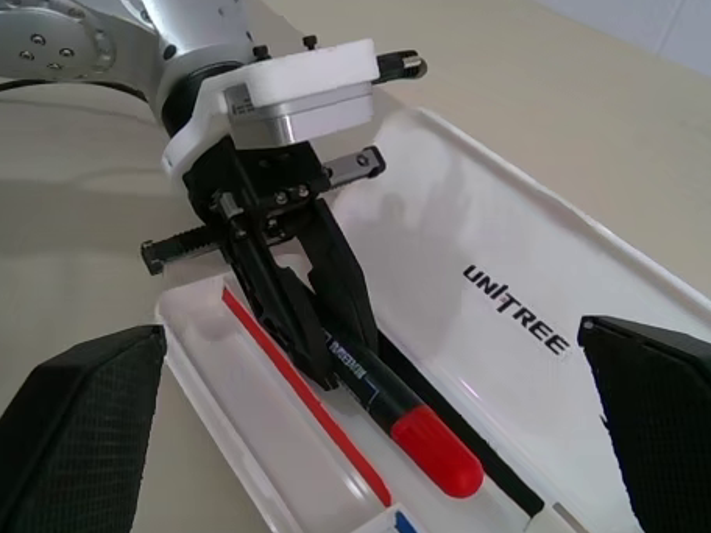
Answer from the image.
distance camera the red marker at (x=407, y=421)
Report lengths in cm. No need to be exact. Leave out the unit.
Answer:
24
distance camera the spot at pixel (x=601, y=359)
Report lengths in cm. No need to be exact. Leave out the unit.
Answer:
10
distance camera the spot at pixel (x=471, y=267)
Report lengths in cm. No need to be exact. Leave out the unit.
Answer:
26
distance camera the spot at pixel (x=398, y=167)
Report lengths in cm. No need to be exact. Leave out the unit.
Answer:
28
